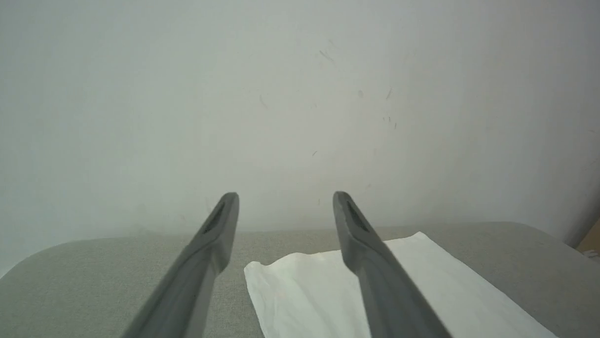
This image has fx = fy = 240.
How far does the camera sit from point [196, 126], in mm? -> 472
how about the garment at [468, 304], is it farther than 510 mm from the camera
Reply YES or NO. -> NO
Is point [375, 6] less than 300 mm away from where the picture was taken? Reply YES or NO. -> NO
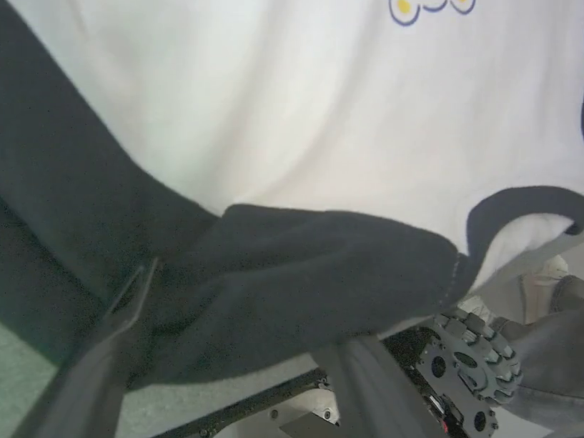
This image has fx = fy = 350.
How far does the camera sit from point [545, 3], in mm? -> 205
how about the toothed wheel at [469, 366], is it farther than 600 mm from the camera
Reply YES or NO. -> NO
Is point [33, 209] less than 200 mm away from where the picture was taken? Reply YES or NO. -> YES
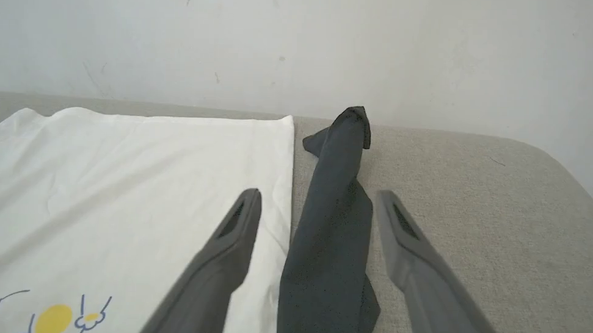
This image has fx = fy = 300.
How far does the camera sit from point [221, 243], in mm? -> 85
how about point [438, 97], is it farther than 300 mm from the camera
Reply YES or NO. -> YES
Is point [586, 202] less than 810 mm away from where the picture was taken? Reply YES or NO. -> YES
